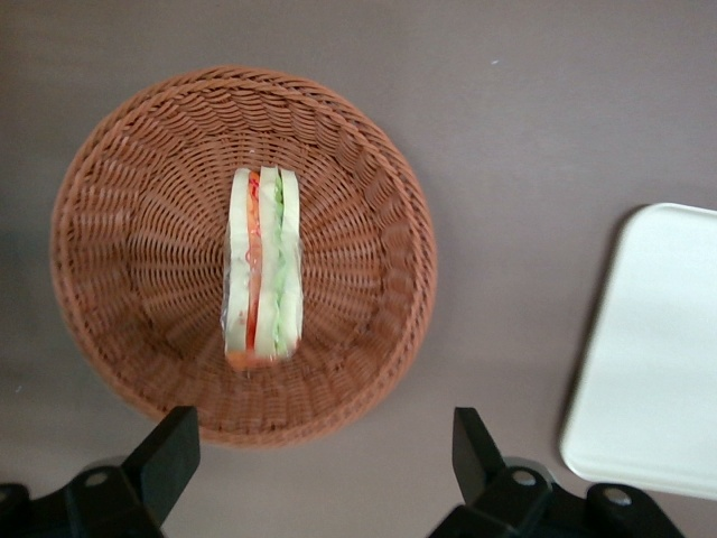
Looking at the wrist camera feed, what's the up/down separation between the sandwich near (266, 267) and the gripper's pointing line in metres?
0.035 m up
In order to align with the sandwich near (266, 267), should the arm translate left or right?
left
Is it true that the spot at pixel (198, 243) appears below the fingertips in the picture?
no
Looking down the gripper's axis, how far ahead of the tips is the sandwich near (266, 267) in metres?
0.141 m
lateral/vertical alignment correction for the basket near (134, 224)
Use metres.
0.178 m to the left; 0.060 m up
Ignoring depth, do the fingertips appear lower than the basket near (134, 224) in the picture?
yes
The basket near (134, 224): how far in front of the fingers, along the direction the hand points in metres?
0.217 m
